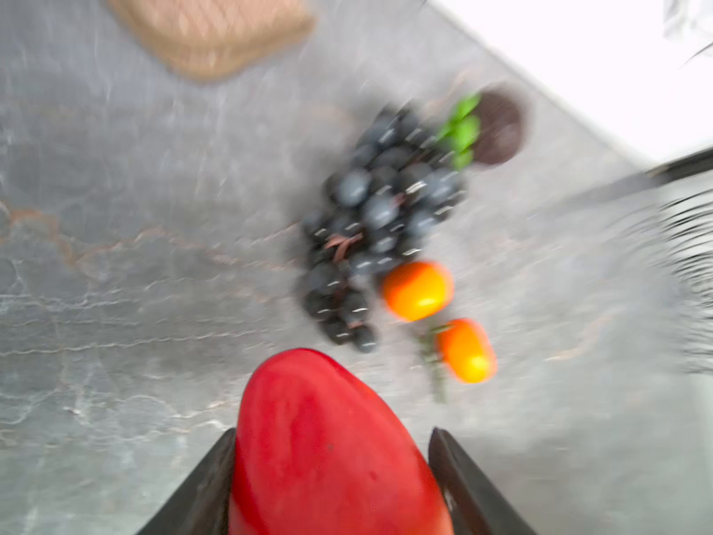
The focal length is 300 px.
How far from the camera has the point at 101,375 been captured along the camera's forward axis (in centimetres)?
12.9

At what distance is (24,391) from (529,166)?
450mm

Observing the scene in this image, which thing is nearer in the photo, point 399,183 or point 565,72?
point 399,183

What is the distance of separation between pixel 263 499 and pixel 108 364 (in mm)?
112

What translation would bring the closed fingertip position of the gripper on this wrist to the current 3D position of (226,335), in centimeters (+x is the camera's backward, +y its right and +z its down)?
(-6.6, -6.5, -1.7)

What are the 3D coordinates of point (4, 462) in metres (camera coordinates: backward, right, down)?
(-0.108, -0.140, 0.072)

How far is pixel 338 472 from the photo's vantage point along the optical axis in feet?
0.234

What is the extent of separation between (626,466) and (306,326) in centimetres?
43.3

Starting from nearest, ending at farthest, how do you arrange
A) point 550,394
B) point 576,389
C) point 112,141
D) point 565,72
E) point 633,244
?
point 112,141 → point 550,394 → point 576,389 → point 565,72 → point 633,244

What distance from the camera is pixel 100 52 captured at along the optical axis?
0.491ft

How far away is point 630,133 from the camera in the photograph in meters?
0.550

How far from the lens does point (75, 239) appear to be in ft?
0.432

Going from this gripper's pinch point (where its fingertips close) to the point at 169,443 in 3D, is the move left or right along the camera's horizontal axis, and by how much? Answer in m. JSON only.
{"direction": "left", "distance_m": 0.084}

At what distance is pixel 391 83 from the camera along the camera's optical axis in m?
0.262

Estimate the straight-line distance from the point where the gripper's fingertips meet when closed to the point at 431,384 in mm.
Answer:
155

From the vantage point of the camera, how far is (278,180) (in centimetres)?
19.1

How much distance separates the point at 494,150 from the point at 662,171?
2.078 feet

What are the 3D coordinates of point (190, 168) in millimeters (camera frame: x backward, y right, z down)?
(-164, -94, -52)

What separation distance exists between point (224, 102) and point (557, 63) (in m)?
0.468

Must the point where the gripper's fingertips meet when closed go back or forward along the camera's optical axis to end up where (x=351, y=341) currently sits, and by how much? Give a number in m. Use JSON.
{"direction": "forward", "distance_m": 0.099}

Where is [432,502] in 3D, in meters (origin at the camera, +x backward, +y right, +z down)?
(-0.074, 0.018, 0.054)

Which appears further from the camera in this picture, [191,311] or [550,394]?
[550,394]

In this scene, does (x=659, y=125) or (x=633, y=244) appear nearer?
(x=633, y=244)

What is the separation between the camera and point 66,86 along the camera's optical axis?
0.139 metres

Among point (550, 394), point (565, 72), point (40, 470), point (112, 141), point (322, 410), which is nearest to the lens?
point (322, 410)

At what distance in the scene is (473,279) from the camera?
277 millimetres

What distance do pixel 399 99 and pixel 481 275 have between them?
16.4 centimetres
